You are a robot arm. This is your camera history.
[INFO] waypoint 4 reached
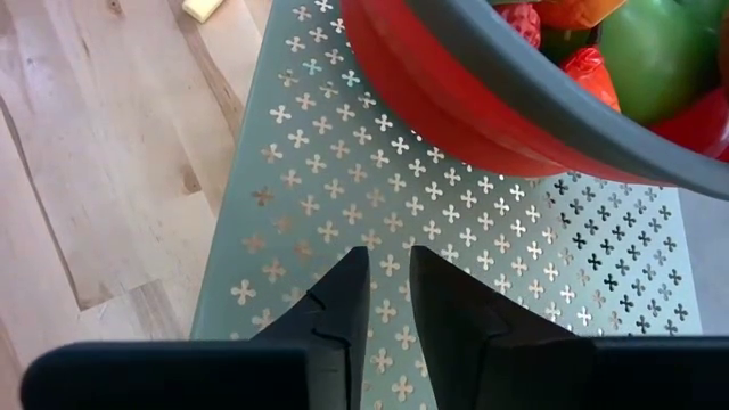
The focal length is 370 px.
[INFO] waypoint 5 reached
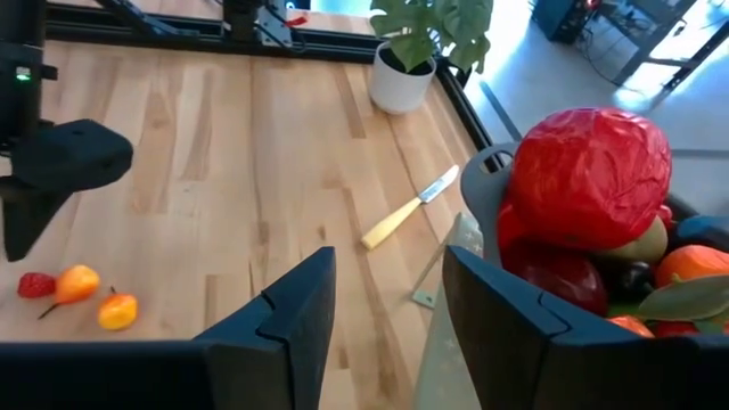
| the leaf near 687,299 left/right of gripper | Right. |
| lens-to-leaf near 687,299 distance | 17.1 centimeters. |
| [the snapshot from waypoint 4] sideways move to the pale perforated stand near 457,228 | 2.7 centimeters right. |
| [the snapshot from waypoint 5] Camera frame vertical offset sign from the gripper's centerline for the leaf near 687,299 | Down. |
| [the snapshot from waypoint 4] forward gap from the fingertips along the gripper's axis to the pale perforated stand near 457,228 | 3.8 centimeters. |
